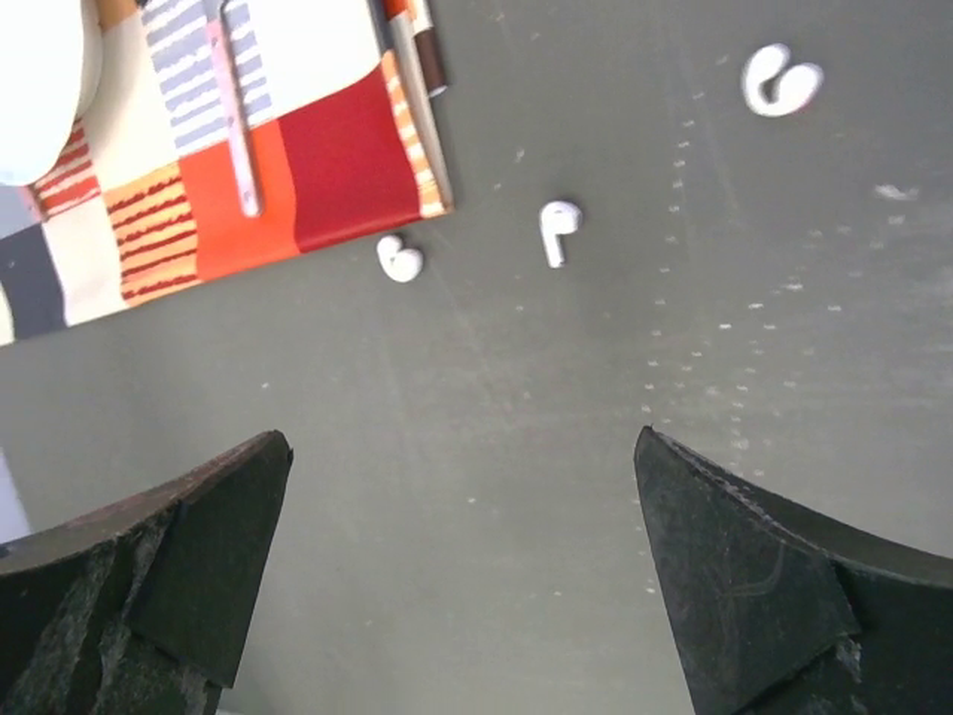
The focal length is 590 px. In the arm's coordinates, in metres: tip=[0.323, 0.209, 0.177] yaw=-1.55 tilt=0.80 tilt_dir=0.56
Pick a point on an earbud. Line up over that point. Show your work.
Earbud: pixel (560, 216)
Going straight down, the gripper lands at: (618, 343)
Gap right in the picture ≈ -0.028 m
Gap up in the picture ≈ 0.061 m
Picture right, in the arm's axes = (cos(yaw), sin(yaw)) = (cos(-1.55), sin(-1.55)) = (0.021, -1.000)
Picture up, in the arm's axes = (-sin(yaw), cos(yaw)) = (1.000, 0.021)
Move = gap right * picture right + gap up * picture up = -0.028 * (0.021, -1.000) + 0.061 * (1.000, 0.021) = (0.060, 0.029) m
New position = tip + move = (0.323, 0.209) + (0.060, 0.029) = (0.383, 0.238) m
Length of the move = sqrt(0.060^2 + 0.029^2) = 0.067 m
Lined up before the move (within 0.02 m)? 0.067 >= 0.02, so no
